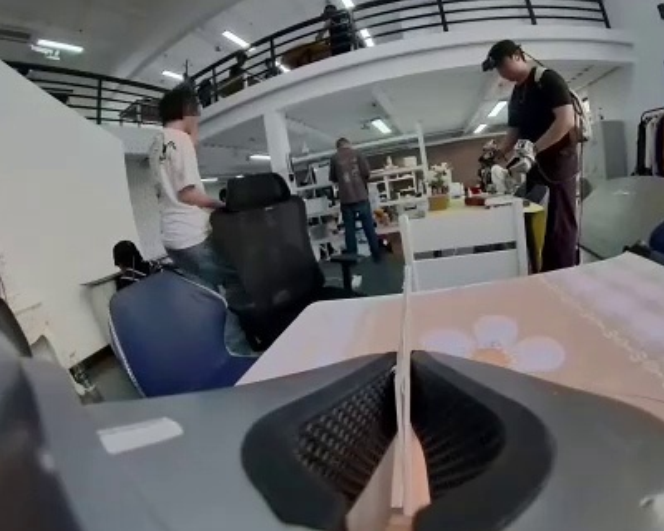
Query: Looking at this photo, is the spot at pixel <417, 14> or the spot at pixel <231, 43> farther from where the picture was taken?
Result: The spot at pixel <231, 43>
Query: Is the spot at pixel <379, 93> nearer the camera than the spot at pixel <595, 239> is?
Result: No
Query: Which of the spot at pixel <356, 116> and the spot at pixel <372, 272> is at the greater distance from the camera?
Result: The spot at pixel <356, 116>
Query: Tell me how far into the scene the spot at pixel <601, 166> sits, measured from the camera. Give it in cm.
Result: Around 212 cm
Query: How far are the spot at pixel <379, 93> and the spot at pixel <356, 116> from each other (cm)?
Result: Around 142 cm
